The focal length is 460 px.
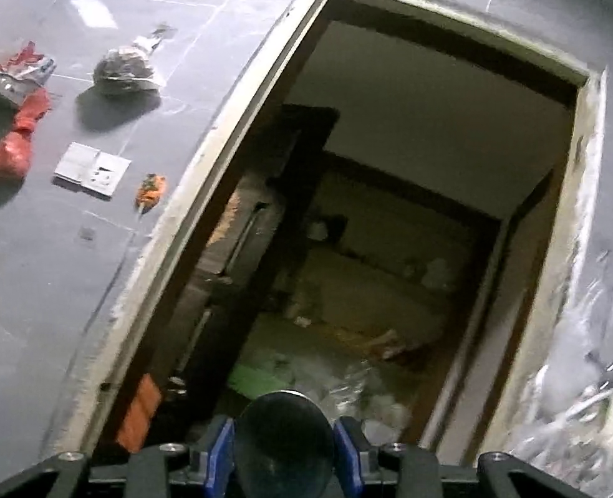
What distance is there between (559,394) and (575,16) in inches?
39.44

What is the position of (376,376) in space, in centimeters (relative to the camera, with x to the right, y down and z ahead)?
(31.3, 55.4, 195.8)

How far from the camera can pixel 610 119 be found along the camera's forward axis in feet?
2.88

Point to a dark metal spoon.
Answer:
(284, 464)

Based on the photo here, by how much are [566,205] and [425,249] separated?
1280 mm

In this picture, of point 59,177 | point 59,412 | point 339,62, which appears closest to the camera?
point 59,412

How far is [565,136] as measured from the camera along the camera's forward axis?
3.185 ft

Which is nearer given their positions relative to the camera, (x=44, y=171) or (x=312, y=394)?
(x=44, y=171)

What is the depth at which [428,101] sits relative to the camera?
165.9 centimetres

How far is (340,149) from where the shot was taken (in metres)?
2.24

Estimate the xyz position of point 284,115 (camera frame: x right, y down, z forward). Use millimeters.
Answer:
(-87, -550, 1846)

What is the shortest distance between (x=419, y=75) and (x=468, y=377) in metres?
1.18

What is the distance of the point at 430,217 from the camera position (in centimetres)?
219.3

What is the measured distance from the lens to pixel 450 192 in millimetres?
2142

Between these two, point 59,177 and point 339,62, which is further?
point 339,62

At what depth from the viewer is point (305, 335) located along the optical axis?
203.3cm

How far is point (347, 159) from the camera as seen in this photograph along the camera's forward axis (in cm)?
227.9

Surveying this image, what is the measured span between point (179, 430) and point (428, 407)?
3.387 ft
